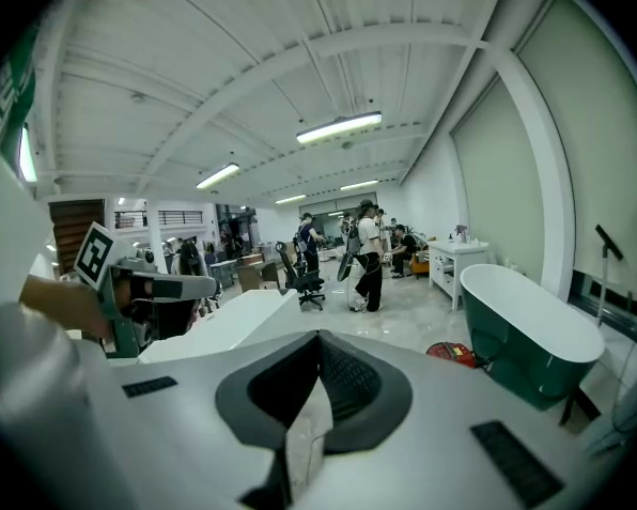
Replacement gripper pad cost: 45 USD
> For this photo, is the spot at (395,133) or the spot seen at (449,352) closer to the camera?
spot seen at (449,352)
> farther from camera: the spot at (317,168) than the spot at (325,303)? Return a boolean.
True
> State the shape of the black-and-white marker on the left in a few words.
Roughly square
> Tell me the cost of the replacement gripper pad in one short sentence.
The replacement gripper pad costs 45 USD.
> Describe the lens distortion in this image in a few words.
Strong wide-angle fisheye distortion
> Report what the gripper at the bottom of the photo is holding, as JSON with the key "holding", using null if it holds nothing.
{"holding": null}
